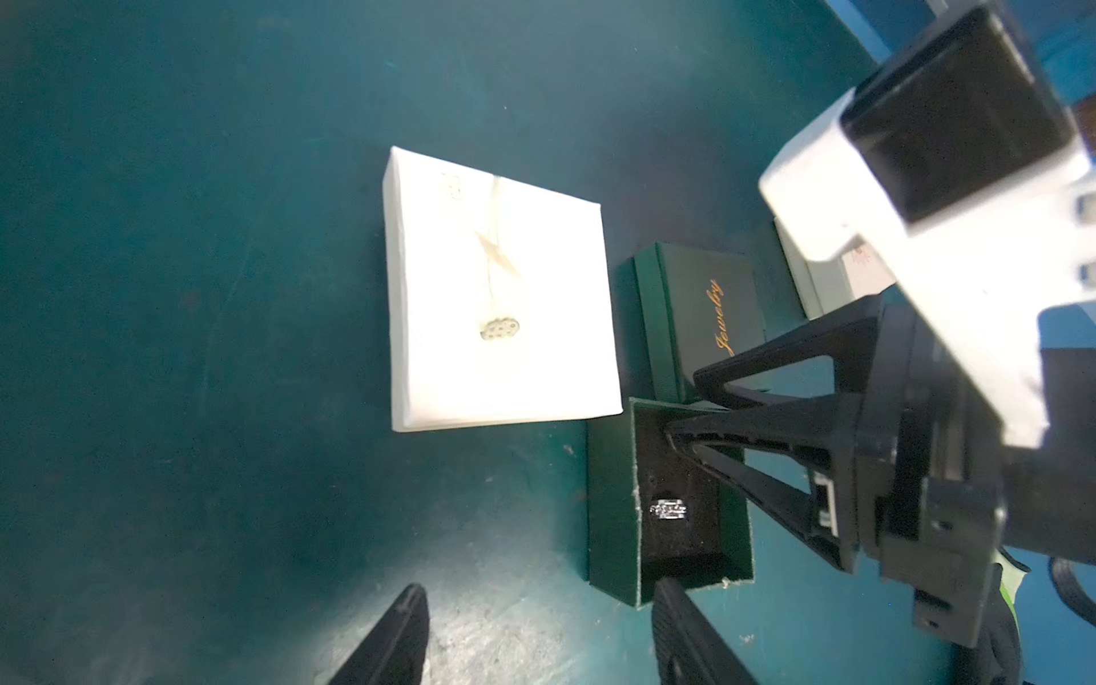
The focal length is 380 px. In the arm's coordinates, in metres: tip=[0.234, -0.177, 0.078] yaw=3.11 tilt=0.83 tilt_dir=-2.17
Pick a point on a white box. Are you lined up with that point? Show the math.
White box: pixel (500, 315)
Spot straight below the gripper: (457, 528)
Gap right in the image ≈ 0.000 m
Gap up in the image ≈ 0.073 m
Image right, in the arm's axes = (cos(yaw), sin(yaw)) = (cos(3.11), sin(3.11)) = (-1.000, 0.032)
Image up, in the arm's axes = (-sin(yaw), cos(yaw)) = (-0.032, -1.000)
Move = gap right * image right + gap up * image up = 0.000 * (-1.000, 0.032) + 0.073 * (-0.032, -1.000) = (-0.002, -0.073) m
Goal = tip + move = (0.234, -0.177) + (-0.002, -0.073) = (0.232, -0.250) m
Distance to move = sqrt((-0.002)^2 + (-0.073)^2) = 0.073 m
Lined up (within 0.02 m)? 0.073 >= 0.02, so no
